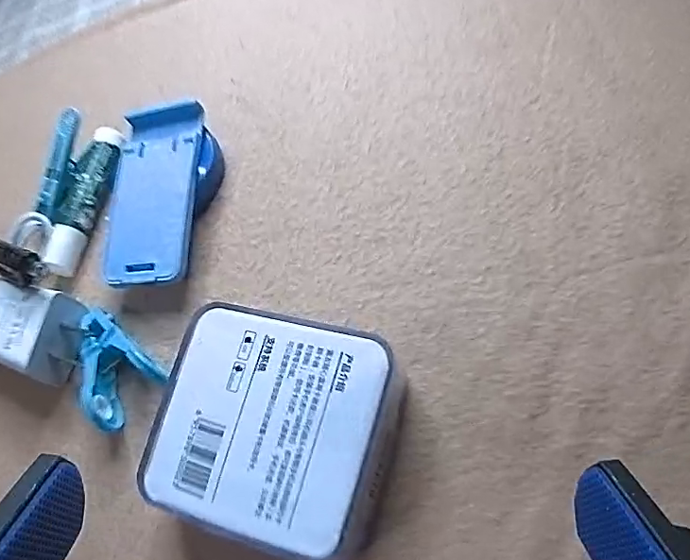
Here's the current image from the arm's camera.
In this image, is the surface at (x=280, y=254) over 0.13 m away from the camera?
Yes
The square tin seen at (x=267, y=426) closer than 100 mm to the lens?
No
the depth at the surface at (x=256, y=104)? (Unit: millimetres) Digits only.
253
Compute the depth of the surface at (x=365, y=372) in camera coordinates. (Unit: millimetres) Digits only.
165
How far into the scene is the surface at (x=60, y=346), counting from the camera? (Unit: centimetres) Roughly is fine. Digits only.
21
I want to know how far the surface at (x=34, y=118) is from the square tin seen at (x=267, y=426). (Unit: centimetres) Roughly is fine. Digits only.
25
